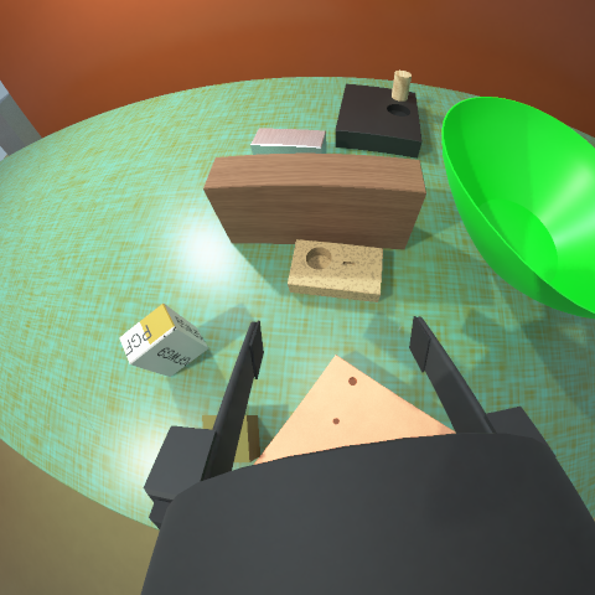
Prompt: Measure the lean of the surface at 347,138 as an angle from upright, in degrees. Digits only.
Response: 1

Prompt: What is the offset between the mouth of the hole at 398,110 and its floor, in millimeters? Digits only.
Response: 9

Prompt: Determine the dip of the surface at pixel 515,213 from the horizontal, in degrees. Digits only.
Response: 0

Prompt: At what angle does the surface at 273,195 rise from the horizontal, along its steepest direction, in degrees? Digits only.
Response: 90

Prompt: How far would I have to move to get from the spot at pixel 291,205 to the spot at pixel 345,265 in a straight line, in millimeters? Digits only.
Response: 60

